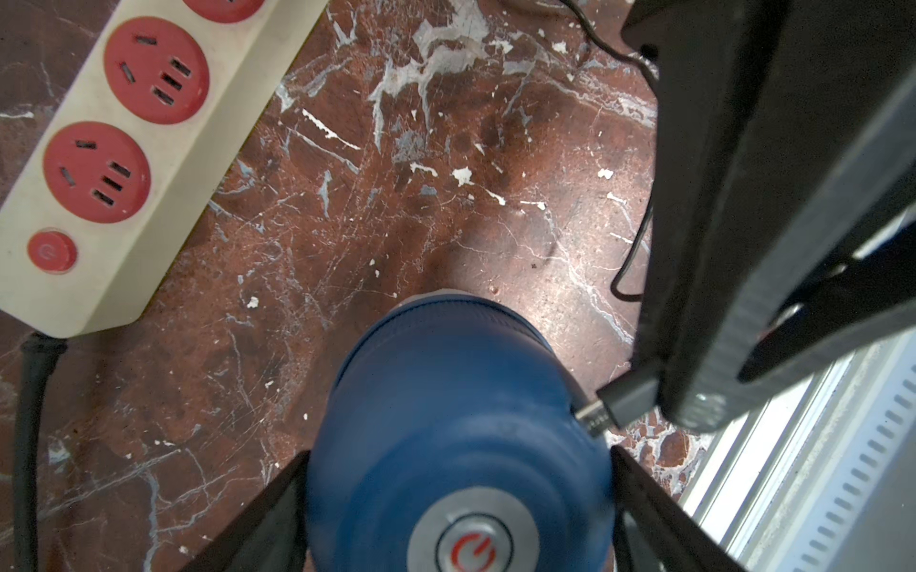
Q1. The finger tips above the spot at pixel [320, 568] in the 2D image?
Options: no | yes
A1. yes

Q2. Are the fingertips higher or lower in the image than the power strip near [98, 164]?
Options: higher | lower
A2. lower

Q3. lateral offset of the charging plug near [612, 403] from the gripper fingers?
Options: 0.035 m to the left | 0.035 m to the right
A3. 0.035 m to the right

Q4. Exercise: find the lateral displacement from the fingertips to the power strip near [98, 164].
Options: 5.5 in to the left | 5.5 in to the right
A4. 5.5 in to the left

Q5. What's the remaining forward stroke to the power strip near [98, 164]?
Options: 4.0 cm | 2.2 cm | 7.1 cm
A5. 7.1 cm

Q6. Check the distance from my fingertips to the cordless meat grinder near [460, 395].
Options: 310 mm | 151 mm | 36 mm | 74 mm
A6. 36 mm

